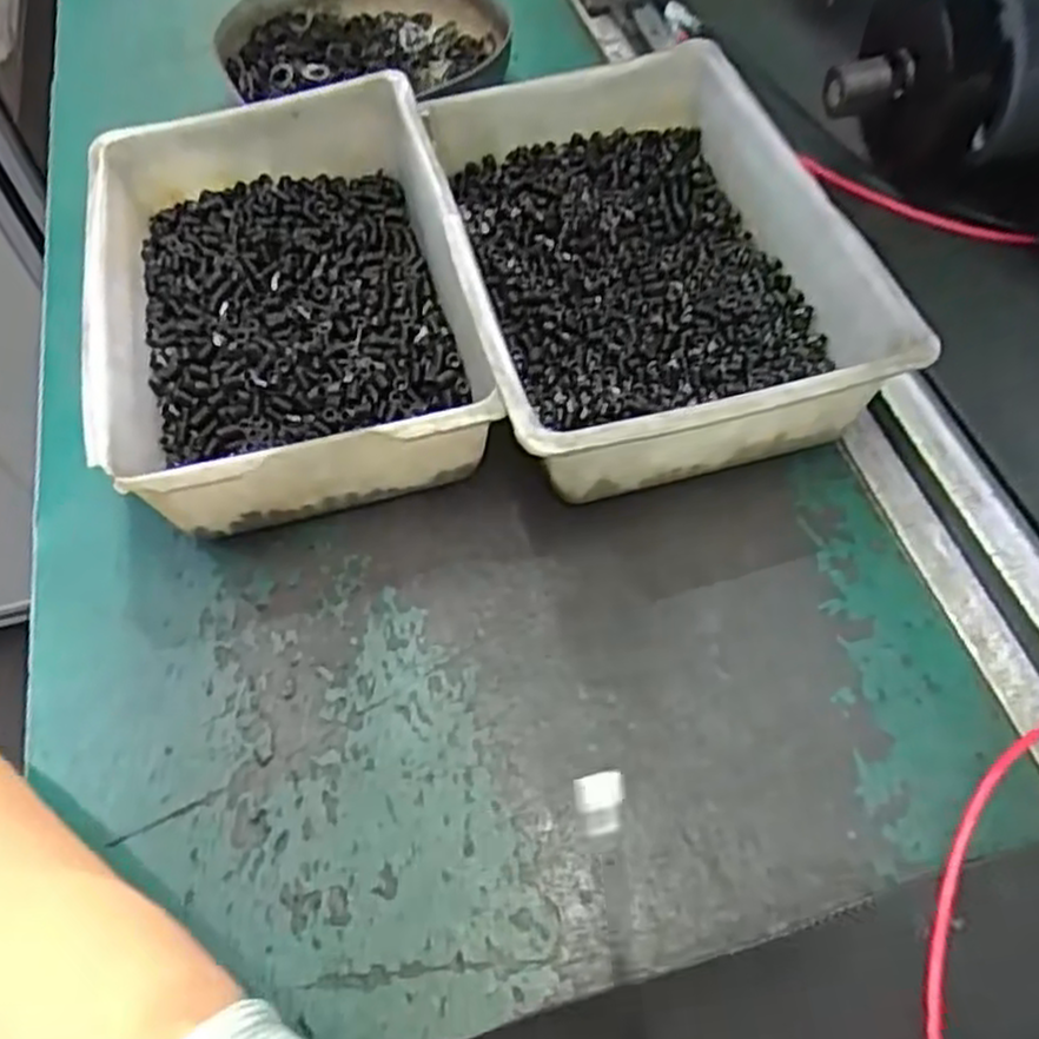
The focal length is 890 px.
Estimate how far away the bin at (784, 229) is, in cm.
34.2
